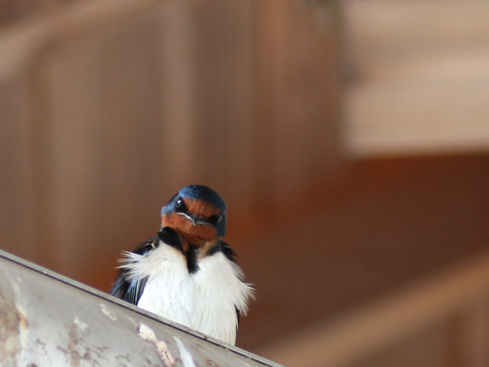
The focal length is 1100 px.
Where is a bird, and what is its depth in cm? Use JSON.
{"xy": [188, 268], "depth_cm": 41.7}
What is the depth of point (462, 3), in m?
0.420
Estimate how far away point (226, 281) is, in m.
0.426
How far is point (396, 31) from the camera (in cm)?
42.4
